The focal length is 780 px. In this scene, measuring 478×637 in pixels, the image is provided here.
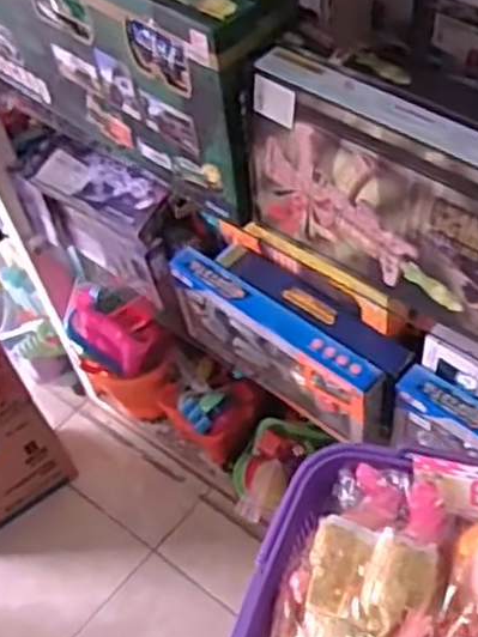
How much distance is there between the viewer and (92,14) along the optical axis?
89.2 centimetres

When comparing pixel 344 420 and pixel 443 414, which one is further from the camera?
pixel 344 420

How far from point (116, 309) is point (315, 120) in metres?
0.77

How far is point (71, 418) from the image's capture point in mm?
1799

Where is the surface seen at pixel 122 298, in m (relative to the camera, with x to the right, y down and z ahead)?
(-0.205, -0.032, 1.447)

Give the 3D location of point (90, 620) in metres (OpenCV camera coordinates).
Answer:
(-0.291, 0.594, 1.516)

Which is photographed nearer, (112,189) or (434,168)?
(434,168)

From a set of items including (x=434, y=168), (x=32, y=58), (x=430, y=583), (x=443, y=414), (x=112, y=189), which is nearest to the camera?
(x=430, y=583)

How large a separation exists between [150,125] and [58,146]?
0.40m

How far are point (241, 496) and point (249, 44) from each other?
82.8 centimetres

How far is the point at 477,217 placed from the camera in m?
0.71

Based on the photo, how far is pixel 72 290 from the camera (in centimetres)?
148.6

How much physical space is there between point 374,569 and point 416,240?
0.33 m

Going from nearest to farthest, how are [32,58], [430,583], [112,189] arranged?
1. [430,583]
2. [32,58]
3. [112,189]

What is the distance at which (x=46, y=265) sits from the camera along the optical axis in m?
1.46

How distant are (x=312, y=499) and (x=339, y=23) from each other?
62.8 centimetres

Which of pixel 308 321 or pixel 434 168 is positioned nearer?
pixel 434 168

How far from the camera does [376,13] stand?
1.08 metres

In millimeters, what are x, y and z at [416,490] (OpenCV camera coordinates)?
(166, 161, 708)

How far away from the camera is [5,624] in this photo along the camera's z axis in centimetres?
153.9

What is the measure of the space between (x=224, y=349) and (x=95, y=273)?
0.35 meters

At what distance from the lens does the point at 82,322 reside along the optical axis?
4.972 feet

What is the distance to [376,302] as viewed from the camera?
3.215 ft
